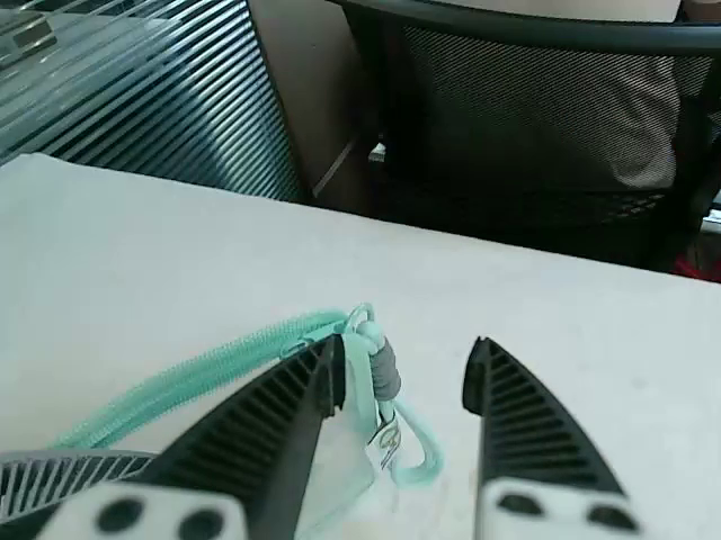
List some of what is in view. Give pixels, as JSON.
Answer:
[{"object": "black mesh chair", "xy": [541, 124]}]

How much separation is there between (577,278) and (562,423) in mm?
375

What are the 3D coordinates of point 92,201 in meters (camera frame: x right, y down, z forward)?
(-0.292, -0.068, 0.573)

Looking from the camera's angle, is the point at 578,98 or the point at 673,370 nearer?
the point at 673,370

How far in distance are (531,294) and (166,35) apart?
0.778 m

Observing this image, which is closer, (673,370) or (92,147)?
(673,370)

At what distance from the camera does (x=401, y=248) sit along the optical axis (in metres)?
0.480

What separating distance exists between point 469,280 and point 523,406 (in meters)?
0.353

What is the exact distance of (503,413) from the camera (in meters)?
0.099

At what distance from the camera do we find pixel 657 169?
59.0 centimetres

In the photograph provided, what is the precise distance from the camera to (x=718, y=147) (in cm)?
54.8

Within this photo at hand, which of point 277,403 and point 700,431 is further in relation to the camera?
point 700,431

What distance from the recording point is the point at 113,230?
538 millimetres

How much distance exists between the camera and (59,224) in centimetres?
55.3

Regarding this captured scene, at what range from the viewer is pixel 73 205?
22.49 inches

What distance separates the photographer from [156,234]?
52.6cm

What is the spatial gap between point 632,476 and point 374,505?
170 millimetres

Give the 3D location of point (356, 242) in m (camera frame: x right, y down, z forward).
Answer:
(0.002, -0.020, 0.491)
